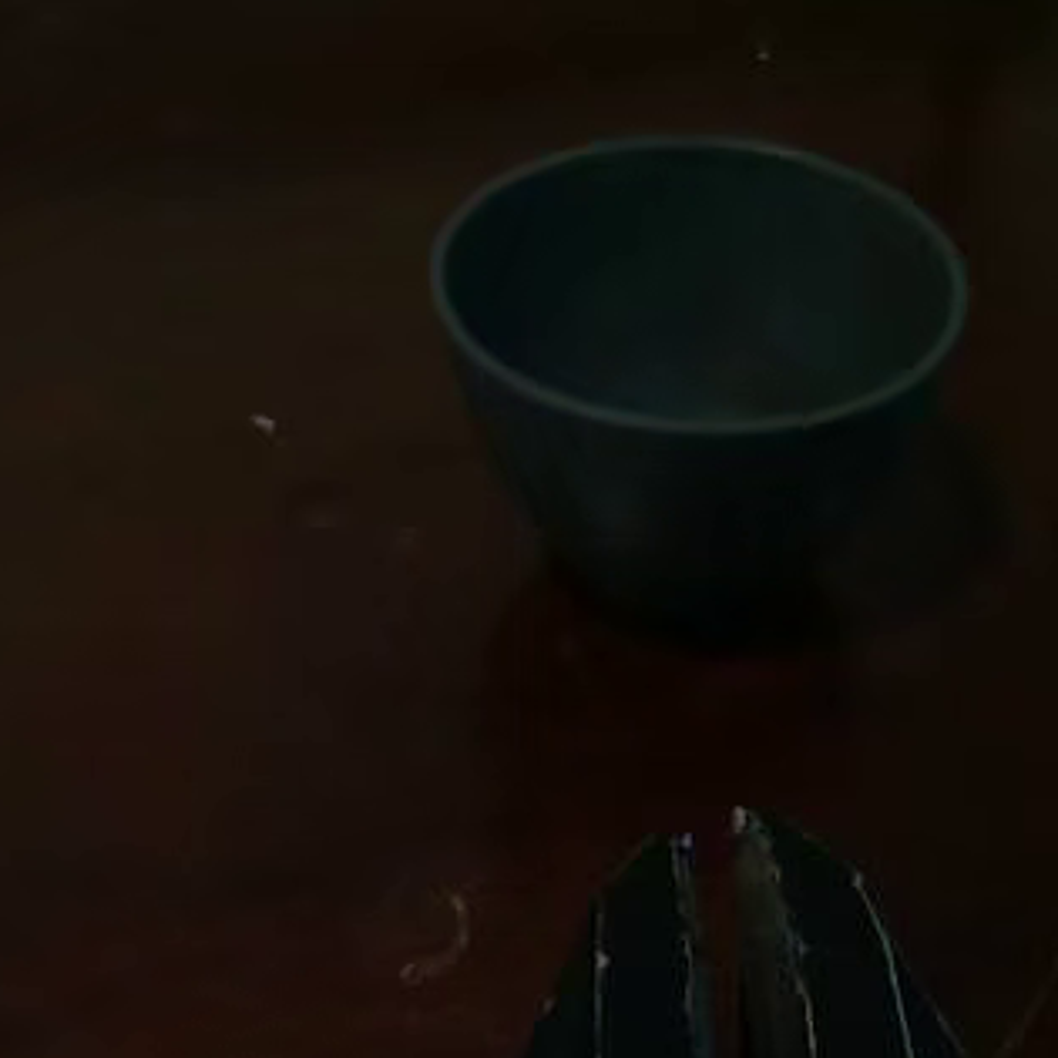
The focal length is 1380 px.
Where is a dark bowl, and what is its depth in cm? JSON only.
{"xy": [703, 330], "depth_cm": 30.8}
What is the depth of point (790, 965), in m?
0.083
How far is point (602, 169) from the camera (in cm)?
28.9
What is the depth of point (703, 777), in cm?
27.0
